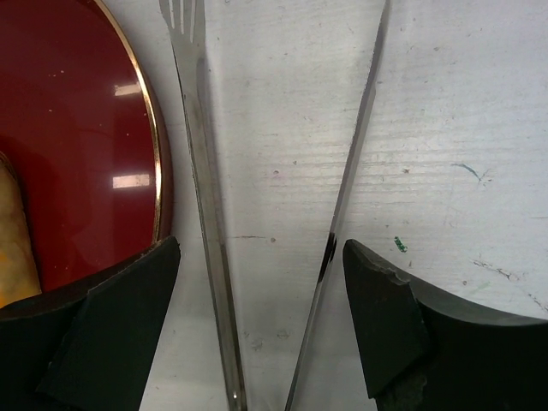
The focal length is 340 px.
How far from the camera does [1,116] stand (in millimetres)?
213

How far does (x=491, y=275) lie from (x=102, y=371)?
155 millimetres

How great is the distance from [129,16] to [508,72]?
0.202 m

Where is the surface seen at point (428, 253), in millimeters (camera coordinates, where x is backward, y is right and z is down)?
(-155, 72, 20)

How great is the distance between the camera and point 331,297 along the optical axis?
0.166 meters

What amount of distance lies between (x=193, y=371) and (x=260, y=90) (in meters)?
0.156

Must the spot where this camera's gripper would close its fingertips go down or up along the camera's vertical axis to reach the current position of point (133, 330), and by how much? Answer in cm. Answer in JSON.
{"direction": "down", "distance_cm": 2.1}

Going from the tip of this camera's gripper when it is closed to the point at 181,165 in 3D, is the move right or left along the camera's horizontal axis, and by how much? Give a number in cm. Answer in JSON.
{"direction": "left", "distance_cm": 4.5}

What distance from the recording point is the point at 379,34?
0.529 feet

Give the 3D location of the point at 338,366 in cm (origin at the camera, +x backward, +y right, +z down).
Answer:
(-16.4, 3.2, 7.7)

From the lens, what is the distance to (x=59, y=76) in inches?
7.96

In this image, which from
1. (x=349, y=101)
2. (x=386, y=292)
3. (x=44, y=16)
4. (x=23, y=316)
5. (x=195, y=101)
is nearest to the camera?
(x=23, y=316)

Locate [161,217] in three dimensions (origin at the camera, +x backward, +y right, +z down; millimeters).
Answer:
(-163, -55, 3)

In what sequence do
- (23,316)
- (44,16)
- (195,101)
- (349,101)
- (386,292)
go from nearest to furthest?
(23,316) < (386,292) < (349,101) < (195,101) < (44,16)

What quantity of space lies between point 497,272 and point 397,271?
0.241ft

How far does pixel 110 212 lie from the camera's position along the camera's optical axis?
19.2 centimetres

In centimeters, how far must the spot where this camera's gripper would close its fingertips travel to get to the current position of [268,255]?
2.5

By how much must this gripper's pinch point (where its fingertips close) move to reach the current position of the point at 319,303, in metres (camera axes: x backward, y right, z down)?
(-0.018, 0.029, 0.030)

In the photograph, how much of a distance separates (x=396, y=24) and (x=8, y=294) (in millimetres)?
248

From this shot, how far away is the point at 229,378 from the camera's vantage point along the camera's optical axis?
178 millimetres

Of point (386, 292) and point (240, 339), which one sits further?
point (240, 339)

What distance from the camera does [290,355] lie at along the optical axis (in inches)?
6.70

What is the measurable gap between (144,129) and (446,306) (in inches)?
6.73

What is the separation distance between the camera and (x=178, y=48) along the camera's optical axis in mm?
188

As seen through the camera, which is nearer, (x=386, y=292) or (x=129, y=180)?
(x=386, y=292)

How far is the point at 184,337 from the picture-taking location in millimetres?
185

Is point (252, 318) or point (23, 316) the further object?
point (252, 318)
